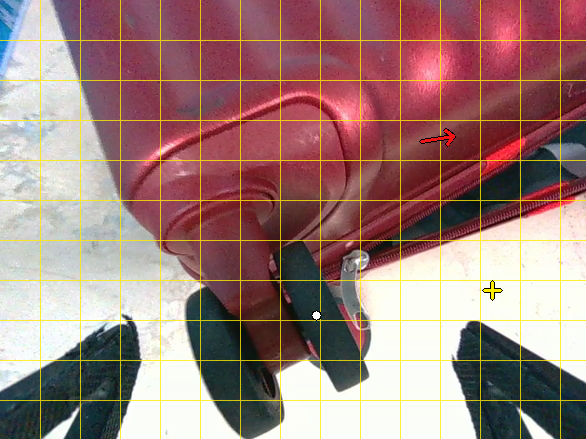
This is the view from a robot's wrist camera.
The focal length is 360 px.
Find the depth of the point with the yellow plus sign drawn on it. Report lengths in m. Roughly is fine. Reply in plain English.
The estimated depth of the point with the yellow plus sign drawn on it from the camera is 0.31 meters.
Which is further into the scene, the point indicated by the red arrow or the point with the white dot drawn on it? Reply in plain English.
Comparing the point with the white dot drawn on it and the point indicated by the red arrow, the more distant object is the point indicated by the red arrow.
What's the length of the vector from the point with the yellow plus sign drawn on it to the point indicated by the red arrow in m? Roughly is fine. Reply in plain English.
The point with the yellow plus sign drawn on it and the point indicated by the red arrow are 0.21 meters apart.
